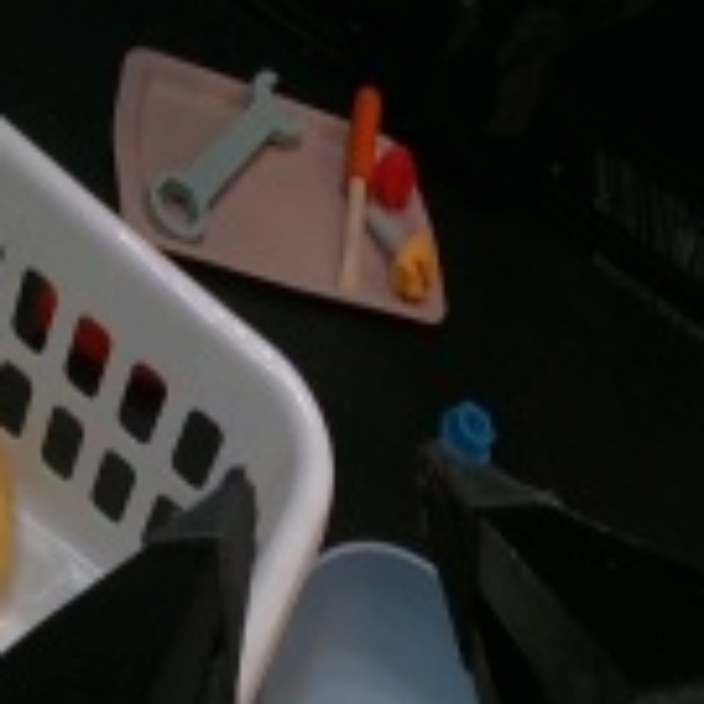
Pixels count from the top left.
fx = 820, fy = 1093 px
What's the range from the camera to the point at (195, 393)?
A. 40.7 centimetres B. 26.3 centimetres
B. 26.3 centimetres
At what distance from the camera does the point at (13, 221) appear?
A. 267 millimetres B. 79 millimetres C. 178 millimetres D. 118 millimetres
A. 267 millimetres
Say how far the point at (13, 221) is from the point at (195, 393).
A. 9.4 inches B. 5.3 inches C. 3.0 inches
C. 3.0 inches
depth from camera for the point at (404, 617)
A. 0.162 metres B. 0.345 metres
B. 0.345 metres
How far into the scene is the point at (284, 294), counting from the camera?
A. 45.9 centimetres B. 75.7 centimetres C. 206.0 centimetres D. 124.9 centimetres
A. 45.9 centimetres
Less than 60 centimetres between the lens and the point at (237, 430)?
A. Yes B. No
A. Yes
